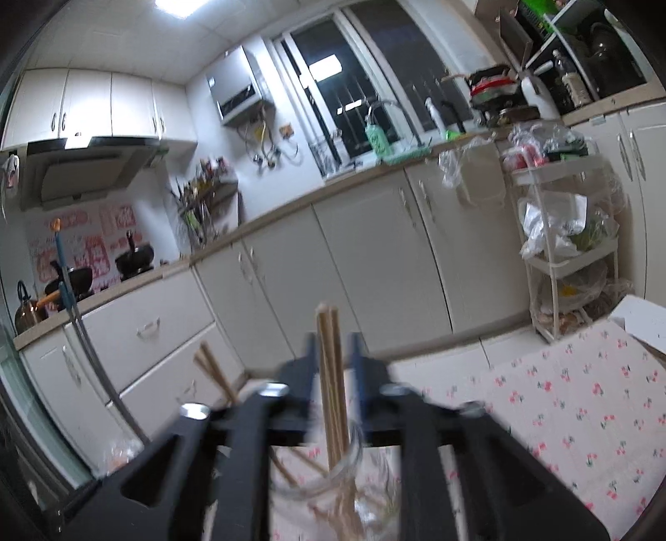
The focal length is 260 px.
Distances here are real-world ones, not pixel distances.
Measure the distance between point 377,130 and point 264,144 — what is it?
72.6 centimetres

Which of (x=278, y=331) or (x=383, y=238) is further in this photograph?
(x=278, y=331)

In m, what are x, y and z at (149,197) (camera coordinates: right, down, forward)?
(-1.447, -0.641, 1.539)

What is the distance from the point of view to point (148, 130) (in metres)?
1.148

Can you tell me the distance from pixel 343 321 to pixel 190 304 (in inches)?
30.84

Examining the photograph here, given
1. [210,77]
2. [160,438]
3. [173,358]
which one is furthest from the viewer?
[210,77]

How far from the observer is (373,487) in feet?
0.581

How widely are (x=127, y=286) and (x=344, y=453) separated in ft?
3.808

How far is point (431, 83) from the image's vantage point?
117.8 cm

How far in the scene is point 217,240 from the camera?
114.4 cm

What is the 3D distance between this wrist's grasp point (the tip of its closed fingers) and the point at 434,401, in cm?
20.0

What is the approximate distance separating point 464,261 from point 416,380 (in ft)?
1.597

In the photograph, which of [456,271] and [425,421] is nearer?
[425,421]

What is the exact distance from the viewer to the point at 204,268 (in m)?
1.224

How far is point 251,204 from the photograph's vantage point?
162.9cm

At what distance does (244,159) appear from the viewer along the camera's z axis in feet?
5.075

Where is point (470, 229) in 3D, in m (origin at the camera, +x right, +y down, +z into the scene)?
(0.479, -0.176, 0.806)

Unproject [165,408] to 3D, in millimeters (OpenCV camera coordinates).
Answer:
(-741, 566, 831)

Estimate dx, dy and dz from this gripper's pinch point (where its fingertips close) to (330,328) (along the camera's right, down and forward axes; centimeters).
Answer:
(-0.3, -1.0, 0.6)

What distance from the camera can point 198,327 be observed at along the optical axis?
1.179 metres

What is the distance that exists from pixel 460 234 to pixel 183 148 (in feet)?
6.542

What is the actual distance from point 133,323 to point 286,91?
5.293 feet

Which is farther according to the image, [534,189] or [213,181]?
[213,181]

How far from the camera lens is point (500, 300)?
33.67 inches

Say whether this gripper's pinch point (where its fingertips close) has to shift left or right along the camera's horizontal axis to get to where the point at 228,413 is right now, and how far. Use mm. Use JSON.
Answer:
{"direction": "left", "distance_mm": 37}

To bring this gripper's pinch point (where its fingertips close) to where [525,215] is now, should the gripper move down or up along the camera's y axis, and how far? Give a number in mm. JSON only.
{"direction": "up", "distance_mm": 236}

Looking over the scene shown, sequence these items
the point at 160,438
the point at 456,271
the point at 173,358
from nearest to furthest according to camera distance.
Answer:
the point at 160,438, the point at 456,271, the point at 173,358
